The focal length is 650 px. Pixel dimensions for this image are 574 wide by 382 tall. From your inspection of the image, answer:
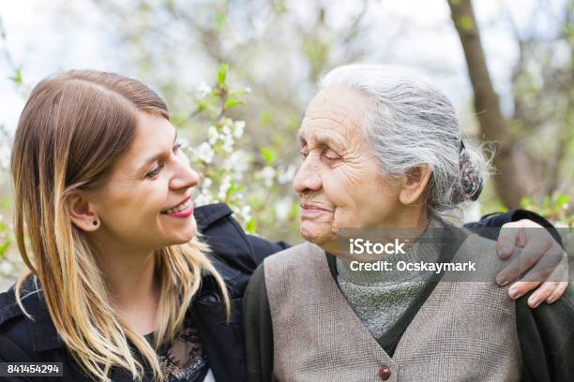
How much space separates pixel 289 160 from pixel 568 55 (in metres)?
2.26

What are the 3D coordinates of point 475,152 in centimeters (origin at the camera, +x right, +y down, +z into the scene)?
(65, -13, 226)

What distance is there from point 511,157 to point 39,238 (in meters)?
2.95

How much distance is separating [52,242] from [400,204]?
1.09 metres

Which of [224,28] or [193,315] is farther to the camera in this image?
[224,28]

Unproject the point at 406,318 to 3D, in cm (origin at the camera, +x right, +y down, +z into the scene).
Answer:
(37, 40, 202)

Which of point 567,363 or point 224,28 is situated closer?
point 567,363

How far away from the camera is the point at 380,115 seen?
200 centimetres

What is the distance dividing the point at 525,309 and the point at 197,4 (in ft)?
17.0

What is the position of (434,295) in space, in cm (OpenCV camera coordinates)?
(46, 32, 202)

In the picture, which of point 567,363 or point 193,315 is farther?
point 193,315

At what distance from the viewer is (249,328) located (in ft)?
7.27

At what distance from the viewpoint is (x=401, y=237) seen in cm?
212

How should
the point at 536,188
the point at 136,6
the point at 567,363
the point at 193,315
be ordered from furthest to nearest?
the point at 136,6 → the point at 536,188 → the point at 193,315 → the point at 567,363

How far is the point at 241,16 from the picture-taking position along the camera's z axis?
5.57 m

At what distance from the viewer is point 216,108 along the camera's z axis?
329 cm

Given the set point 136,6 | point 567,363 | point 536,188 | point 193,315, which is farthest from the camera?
point 136,6

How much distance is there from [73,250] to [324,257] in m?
0.82

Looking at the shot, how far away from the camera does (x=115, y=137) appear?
1.97 m

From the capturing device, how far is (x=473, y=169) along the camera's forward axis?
85.3 inches

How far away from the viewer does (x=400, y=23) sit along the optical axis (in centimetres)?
537

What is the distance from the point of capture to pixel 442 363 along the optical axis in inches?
76.1

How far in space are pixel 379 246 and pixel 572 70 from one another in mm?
3008
